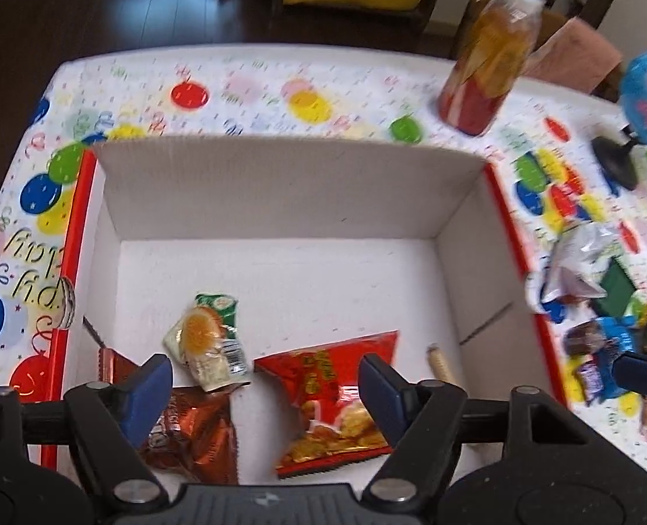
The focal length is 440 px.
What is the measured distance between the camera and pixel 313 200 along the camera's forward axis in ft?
1.033

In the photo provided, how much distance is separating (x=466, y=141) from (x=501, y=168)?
0.164 ft

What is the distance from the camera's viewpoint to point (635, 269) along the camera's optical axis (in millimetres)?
437

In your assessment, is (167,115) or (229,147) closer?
(229,147)

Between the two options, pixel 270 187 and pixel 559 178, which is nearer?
pixel 270 187

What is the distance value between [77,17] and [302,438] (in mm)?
2210

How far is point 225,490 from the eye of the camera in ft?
0.194

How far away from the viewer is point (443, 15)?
6.314 ft

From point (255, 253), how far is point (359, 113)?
21.1 centimetres

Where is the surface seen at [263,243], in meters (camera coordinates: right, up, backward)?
(-0.047, 0.015, -0.343)

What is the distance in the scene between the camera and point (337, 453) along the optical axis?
237 mm

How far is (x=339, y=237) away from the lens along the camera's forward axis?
1.178 feet

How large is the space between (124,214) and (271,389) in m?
0.163

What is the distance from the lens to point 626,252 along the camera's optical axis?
44.8 centimetres

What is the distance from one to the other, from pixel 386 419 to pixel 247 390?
0.184 metres

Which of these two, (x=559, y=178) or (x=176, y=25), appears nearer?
(x=559, y=178)

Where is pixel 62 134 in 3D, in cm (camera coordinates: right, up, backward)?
(-25.2, 12.7, -35.8)

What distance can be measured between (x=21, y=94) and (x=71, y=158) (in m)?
1.437

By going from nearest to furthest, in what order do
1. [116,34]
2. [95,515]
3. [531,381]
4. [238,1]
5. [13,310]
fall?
1. [95,515]
2. [531,381]
3. [13,310]
4. [116,34]
5. [238,1]

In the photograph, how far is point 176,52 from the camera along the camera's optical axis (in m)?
0.451

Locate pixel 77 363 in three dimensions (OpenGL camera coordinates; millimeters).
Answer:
(-125, -53, -195)

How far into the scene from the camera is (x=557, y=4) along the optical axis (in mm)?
2468

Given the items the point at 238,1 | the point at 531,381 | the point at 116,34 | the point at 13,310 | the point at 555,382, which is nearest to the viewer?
the point at 555,382
